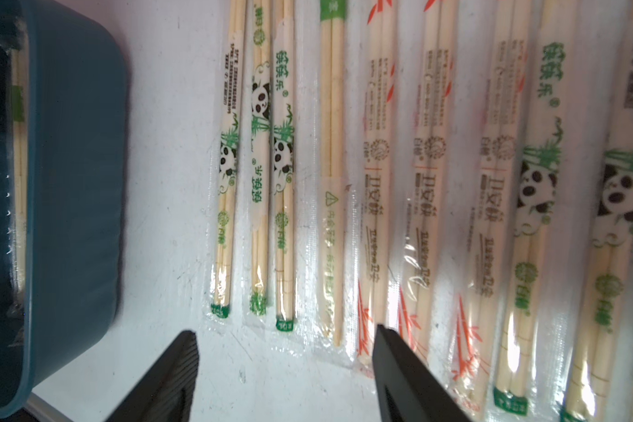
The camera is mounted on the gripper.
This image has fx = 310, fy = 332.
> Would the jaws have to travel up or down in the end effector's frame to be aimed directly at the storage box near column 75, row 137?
up
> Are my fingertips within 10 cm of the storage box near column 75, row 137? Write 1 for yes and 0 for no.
0
